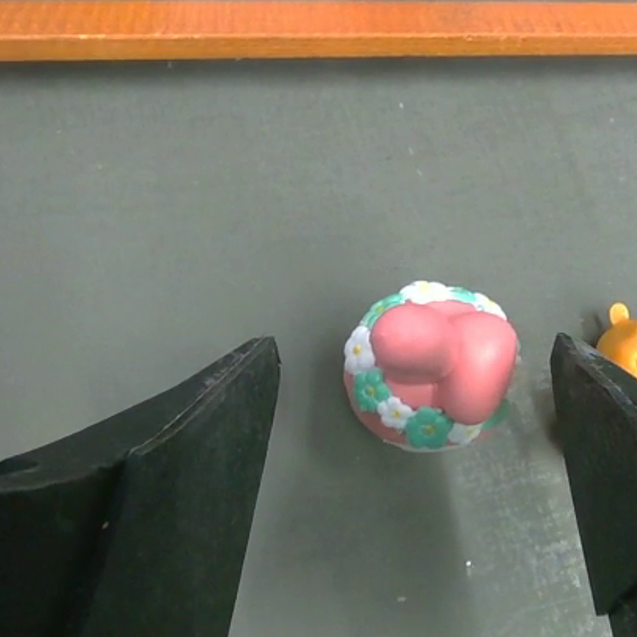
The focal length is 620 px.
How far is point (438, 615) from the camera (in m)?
0.170
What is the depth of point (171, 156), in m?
0.202
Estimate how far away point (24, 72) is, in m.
0.204
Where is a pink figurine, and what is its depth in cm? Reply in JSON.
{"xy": [433, 352], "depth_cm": 12.2}
